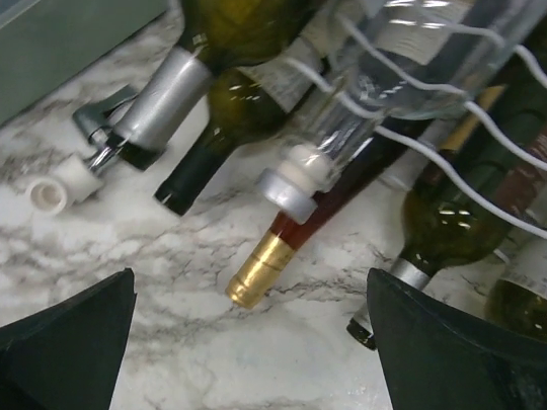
Applying a synthetic depth-of-field filter focused right near the lens, which would lose more detail, the white label at x=413, y=37 or the wine bottle at x=449, y=231?
the wine bottle
A hand reaching in from which edge of the photo is more likely to knock the wine bottle at x=449, y=231, left or right?
right
Relative to the gripper in the camera image, which side does the white label at x=413, y=37 occupy, right or left?
right
If the wine bottle at x=449, y=231 were removed, would the number of items to the right of the gripper, from the camera's view, go down?
yes
